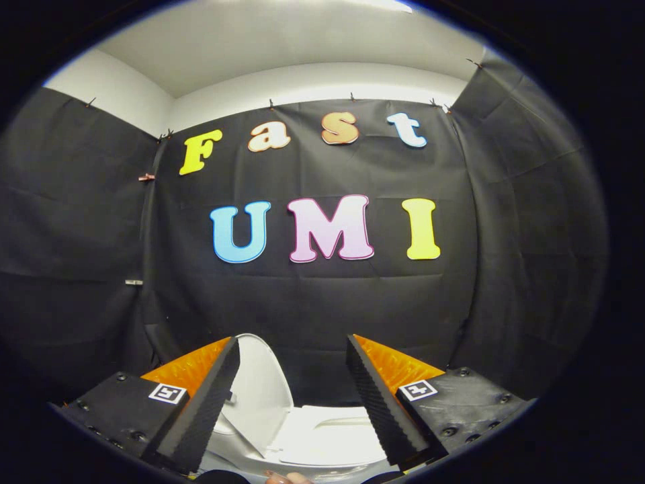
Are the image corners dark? Yes, the round fisheye view leaves the corners black.
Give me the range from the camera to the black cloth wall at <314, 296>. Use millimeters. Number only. 916
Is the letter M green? No, the M is a pinkish purple.
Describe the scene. A fisheye view shows a gripper's two jaws, with orange parts and black ridged inner faces, reaching in from the bottom. Between them is a white object with a raised, rounded lid-like part. Black cloth hangs around the space, with colourful letters on it reading "Fast UMI".
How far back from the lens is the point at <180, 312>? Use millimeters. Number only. 967
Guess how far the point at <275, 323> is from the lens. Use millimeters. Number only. 917
